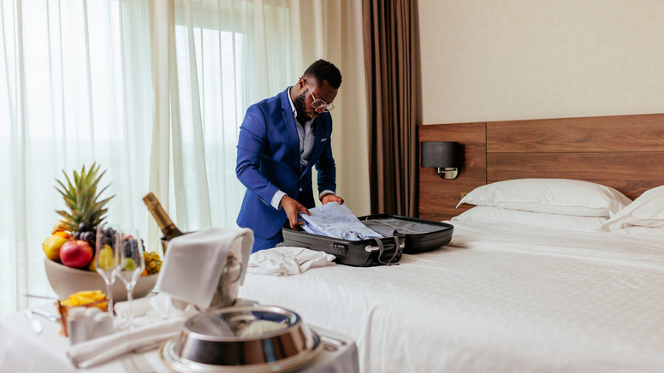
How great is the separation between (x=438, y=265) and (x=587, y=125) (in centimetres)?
189

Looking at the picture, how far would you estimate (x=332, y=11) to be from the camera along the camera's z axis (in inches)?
160

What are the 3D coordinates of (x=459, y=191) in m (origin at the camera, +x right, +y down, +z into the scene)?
(0.94, 0.03, 3.97)

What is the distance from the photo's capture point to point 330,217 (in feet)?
7.54

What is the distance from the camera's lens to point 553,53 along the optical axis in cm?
356

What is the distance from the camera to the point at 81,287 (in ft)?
4.32

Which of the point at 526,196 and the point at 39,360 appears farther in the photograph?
the point at 526,196

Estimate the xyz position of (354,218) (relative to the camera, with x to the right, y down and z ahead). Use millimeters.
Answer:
(98, 139, 2338)

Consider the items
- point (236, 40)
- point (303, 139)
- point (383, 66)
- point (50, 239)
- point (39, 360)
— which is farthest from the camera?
point (383, 66)

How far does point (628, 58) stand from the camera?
10.6 ft

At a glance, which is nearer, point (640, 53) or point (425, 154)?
point (640, 53)

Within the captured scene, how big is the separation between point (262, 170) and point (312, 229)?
56 centimetres

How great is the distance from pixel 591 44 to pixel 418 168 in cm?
152

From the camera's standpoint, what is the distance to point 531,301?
59.4 inches

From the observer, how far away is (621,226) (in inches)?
108

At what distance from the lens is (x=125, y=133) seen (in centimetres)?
299

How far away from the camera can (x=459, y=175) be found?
3967 mm

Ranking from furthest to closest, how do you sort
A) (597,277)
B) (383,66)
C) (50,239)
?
1. (383,66)
2. (597,277)
3. (50,239)

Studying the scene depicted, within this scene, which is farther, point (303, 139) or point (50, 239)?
point (303, 139)

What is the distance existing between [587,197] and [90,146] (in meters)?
2.72

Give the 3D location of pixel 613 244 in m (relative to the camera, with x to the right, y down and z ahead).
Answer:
(1.21, 0.25, 2.32)

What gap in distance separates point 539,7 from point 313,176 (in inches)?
76.0

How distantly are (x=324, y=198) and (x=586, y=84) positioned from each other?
197cm
